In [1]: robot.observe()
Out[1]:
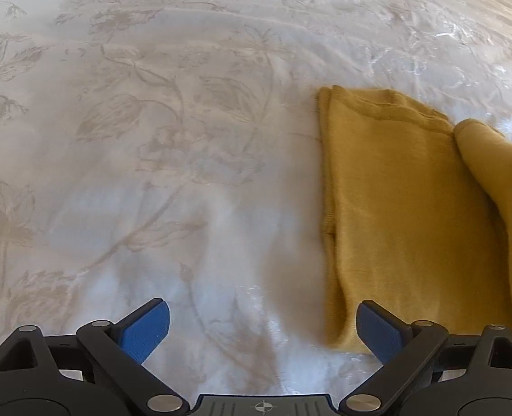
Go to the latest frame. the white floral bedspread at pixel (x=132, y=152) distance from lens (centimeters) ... 23.9
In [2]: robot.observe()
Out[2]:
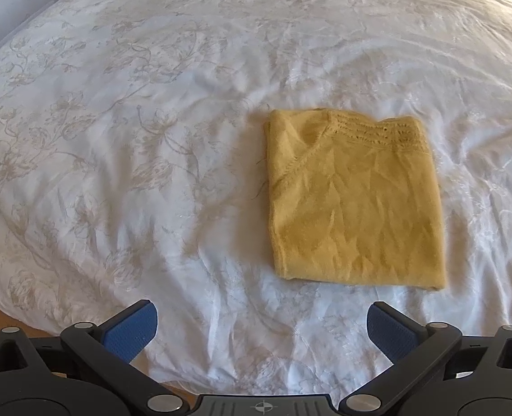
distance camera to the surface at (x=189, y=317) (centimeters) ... 31.8
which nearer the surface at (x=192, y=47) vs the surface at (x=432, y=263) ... surface at (x=432, y=263)
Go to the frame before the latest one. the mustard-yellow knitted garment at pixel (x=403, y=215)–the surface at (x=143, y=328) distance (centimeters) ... 20.9
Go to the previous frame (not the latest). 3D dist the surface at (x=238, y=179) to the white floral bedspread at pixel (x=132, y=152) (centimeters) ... 8.3
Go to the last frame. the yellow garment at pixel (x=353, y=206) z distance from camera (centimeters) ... 35.4
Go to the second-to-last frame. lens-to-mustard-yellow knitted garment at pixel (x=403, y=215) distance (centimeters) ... 24.4
